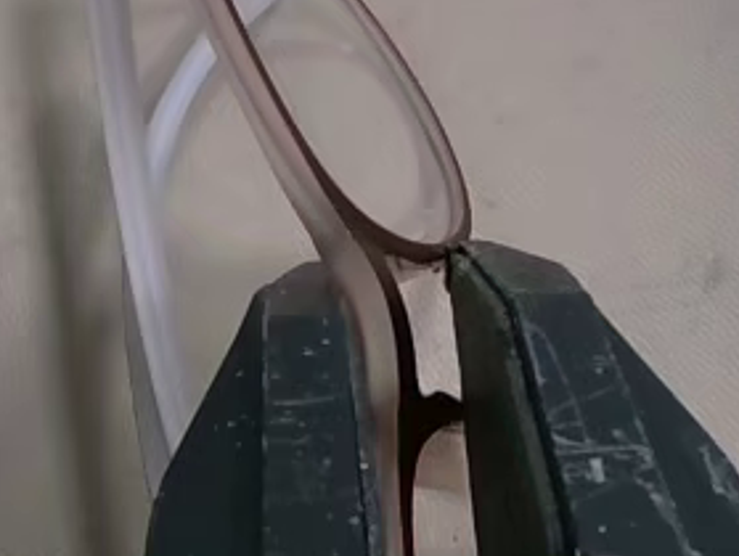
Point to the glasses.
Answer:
[292, 75]

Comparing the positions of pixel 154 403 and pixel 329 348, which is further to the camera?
pixel 154 403

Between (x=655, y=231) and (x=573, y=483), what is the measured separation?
63 mm

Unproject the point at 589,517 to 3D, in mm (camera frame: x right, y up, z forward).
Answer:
(13, -14, 66)

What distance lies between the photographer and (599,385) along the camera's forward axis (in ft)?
0.24

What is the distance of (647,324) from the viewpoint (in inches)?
4.79

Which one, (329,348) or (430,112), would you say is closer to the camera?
(329,348)

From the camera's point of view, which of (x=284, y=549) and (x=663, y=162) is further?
(x=663, y=162)

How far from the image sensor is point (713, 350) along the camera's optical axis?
0.12 m

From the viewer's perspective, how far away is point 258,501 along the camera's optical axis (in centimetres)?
6.7

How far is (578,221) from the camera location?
0.12m

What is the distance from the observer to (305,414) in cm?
7.3

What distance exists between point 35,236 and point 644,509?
0.265ft

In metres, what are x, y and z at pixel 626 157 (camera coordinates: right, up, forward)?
(0.031, 0.015, 0.127)

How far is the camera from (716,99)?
13.0cm

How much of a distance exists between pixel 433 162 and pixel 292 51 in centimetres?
2.4

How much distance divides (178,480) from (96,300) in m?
0.06

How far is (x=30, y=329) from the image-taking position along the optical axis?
0.388 feet
